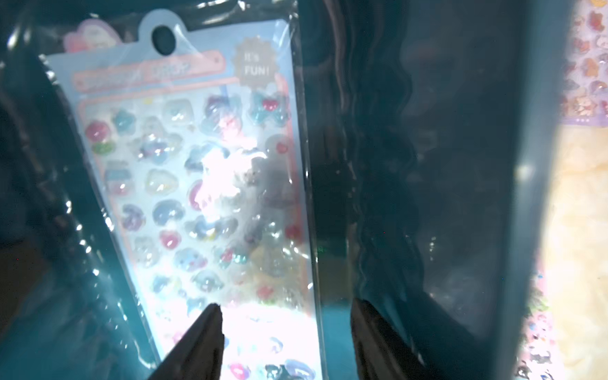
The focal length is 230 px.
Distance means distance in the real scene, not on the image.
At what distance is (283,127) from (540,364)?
0.986 feet

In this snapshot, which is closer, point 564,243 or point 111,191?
point 111,191

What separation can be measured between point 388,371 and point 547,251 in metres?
0.255

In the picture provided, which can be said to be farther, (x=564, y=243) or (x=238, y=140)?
(x=564, y=243)

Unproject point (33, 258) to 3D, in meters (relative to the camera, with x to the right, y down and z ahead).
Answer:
(-0.110, 0.026, 0.088)

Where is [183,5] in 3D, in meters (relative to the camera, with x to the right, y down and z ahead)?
(-0.042, -0.060, 0.077)

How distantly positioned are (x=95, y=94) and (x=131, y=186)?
0.120 feet

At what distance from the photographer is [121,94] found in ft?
0.279

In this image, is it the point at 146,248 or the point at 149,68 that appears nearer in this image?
the point at 149,68

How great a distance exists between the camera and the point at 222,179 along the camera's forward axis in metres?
0.104

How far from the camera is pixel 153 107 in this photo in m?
0.088

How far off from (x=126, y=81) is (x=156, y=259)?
83 millimetres

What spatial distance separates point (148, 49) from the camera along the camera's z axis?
8.1cm

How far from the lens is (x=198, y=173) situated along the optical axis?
0.101 metres

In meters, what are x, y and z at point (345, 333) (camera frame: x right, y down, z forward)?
(0.024, 0.079, 0.142)

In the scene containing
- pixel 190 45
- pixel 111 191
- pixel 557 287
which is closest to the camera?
pixel 190 45

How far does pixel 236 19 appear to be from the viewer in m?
0.080

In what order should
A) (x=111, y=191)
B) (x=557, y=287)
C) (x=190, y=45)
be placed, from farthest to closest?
(x=557, y=287)
(x=111, y=191)
(x=190, y=45)

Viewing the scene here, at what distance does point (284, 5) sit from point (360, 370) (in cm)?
12.5

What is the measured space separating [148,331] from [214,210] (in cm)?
9.3

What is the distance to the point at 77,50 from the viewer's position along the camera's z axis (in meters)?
0.079

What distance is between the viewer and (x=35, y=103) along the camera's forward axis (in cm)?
8.2

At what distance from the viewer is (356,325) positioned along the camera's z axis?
0.298ft
